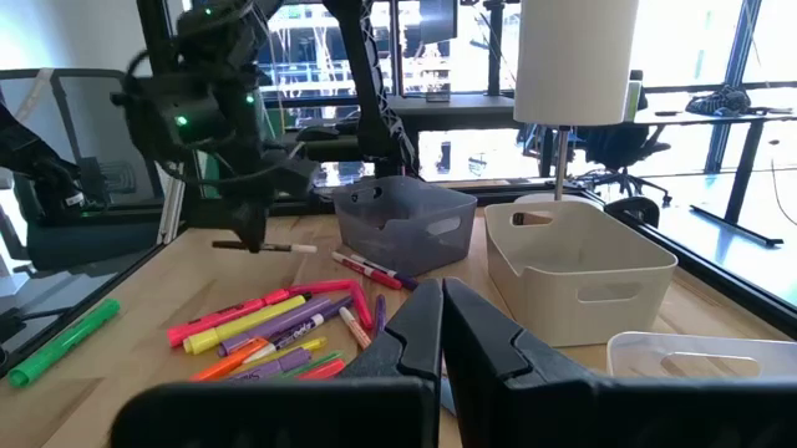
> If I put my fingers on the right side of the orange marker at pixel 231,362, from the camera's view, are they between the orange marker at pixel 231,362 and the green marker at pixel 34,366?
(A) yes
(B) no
B
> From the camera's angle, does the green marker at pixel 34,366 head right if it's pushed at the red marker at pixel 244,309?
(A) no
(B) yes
B
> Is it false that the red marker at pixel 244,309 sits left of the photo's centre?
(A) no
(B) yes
A
